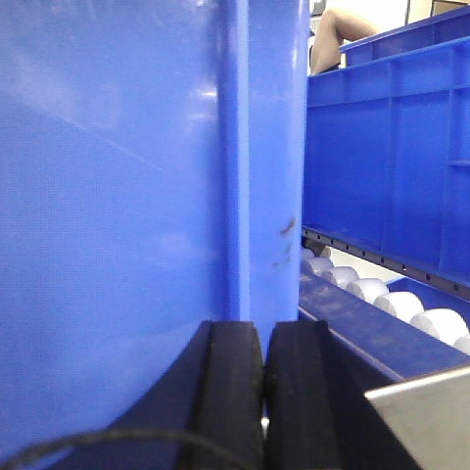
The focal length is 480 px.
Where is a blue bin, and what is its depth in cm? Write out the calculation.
Location: (442, 164)
Edge pixels: (442, 44), (442, 275)
Size in the image = 275 − 44 = 231 px
True size ≈ 16.0 cm
Distance = focal length × true size ÷ size in the image = 480 × 16.0 ÷ 231 = 33.2 cm
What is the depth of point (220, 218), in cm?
20.0
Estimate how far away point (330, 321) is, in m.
0.29
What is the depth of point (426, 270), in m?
0.36
